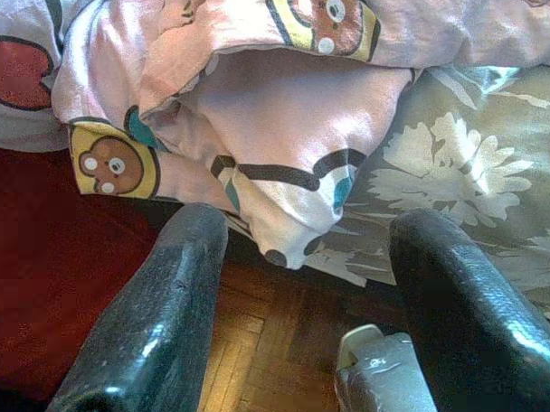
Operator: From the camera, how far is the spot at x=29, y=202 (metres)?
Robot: 0.410 m
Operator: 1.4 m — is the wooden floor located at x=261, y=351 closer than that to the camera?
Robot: Yes
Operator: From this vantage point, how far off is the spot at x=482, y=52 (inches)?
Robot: 9.2 in
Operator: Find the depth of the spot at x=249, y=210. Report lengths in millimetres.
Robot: 252 mm
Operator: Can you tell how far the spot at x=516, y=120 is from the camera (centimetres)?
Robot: 24.2 cm
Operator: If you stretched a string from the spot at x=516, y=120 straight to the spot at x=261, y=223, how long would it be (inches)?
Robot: 7.4 in
